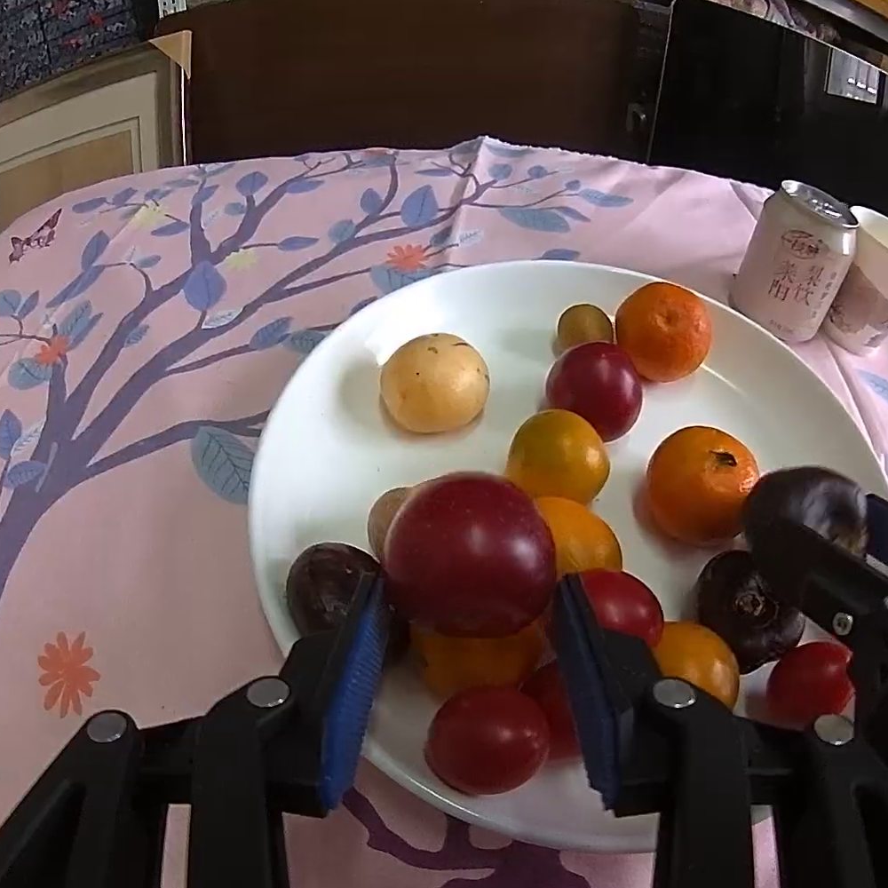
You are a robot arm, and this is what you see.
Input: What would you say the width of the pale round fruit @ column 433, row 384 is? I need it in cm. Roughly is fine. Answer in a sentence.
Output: The physical width of the pale round fruit @ column 433, row 384 comes out to 4 cm.
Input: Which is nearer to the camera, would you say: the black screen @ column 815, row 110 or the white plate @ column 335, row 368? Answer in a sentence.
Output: For the black screen @ column 815, row 110 versus the white plate @ column 335, row 368, closer to the camera is the white plate.
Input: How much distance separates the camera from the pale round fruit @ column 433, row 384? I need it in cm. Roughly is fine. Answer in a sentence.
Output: In camera coordinates, the pale round fruit @ column 433, row 384 has a depth of 20 cm.
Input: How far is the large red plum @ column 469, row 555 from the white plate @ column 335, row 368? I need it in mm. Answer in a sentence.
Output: The large red plum @ column 469, row 555 and the white plate @ column 335, row 368 sit about 130 mm from each other.
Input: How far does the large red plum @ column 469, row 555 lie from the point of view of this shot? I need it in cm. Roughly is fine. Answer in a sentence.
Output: In camera coordinates, the large red plum @ column 469, row 555 has a depth of 11 cm.
